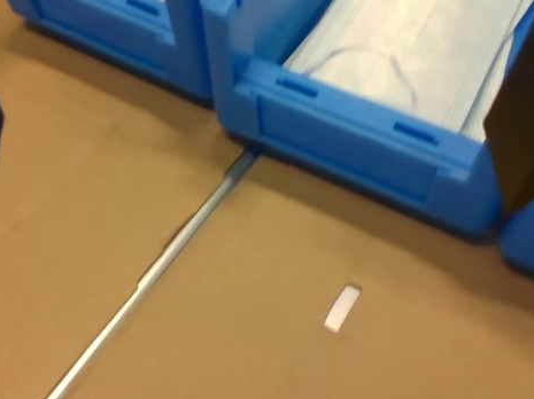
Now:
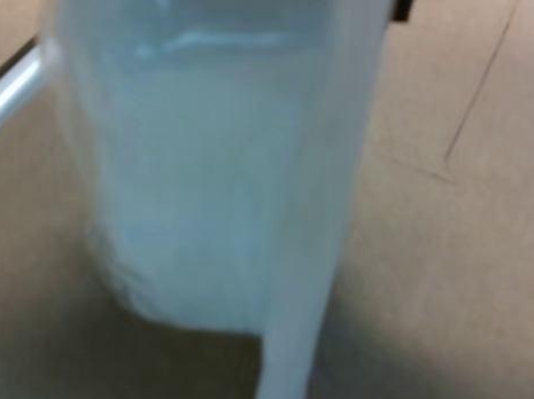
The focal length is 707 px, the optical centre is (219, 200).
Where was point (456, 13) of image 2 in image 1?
out of view
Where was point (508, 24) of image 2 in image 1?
out of view
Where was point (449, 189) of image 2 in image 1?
out of view
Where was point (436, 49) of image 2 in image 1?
out of view
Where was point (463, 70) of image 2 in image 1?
out of view
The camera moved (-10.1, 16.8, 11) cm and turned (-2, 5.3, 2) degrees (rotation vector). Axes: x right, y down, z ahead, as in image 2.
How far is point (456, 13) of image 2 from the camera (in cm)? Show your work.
Same point in image 1: out of view, so can't triangulate
Depth by eye: about 15.1 cm
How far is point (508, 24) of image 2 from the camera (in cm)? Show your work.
Same point in image 1: out of view, so can't triangulate
Depth by eye: about 15.1 cm
